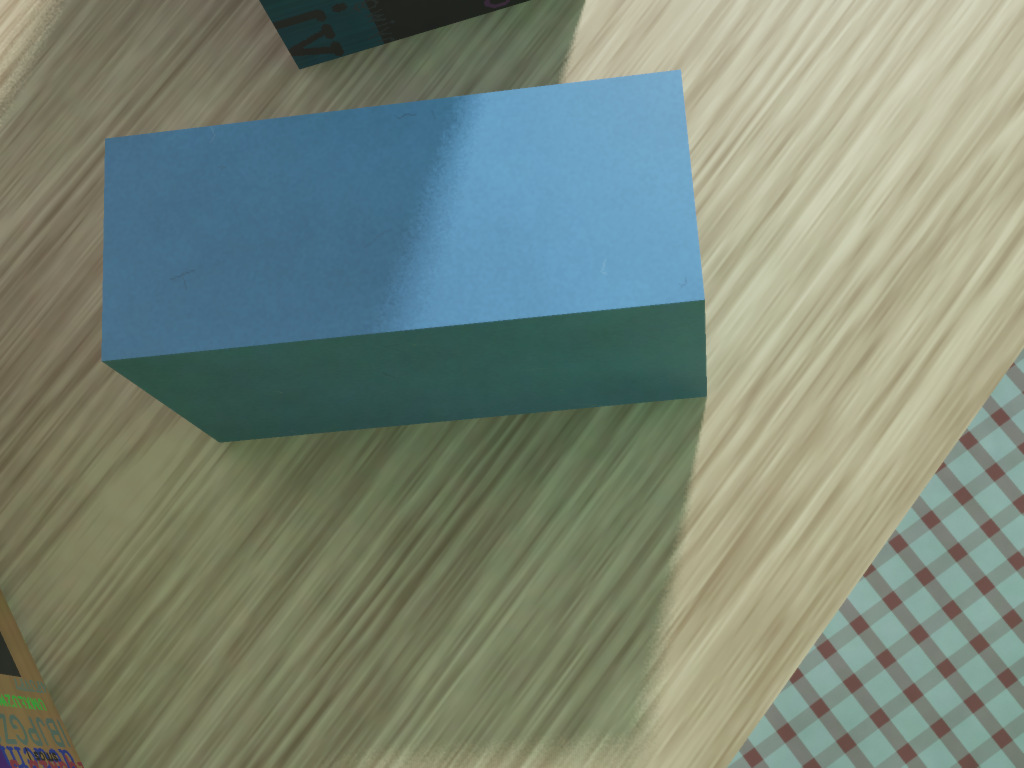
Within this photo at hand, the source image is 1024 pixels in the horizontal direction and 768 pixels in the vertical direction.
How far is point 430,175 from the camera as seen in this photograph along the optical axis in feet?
0.739

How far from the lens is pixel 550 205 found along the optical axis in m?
0.221

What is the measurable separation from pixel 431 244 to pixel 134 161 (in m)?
0.051

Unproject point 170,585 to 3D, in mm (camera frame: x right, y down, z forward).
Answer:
(-64, 38, 272)

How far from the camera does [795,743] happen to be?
984mm

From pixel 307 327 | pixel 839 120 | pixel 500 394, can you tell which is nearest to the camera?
pixel 307 327

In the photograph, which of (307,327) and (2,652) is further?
(2,652)

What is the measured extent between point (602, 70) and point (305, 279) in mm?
93

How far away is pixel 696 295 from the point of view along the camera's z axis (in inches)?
8.44

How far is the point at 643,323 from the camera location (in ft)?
0.732

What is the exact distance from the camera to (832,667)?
994 millimetres

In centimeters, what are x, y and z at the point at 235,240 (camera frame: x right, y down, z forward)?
(-4.3, -2.2, 22.7)

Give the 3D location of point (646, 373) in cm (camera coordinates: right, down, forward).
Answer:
(2.3, -0.2, 25.0)

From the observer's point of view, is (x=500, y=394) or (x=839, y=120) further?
(x=839, y=120)

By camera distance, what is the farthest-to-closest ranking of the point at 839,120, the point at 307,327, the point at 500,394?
the point at 839,120
the point at 500,394
the point at 307,327

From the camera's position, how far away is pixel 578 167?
22.2 cm

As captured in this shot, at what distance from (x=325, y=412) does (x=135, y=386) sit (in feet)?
0.149

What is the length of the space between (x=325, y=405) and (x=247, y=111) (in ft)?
0.242

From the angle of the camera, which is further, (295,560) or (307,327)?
(295,560)

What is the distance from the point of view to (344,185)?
0.227m

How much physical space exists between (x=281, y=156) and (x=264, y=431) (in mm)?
62

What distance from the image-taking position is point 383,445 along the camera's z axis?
27.3 cm

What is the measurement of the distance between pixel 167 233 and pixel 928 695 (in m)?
0.856
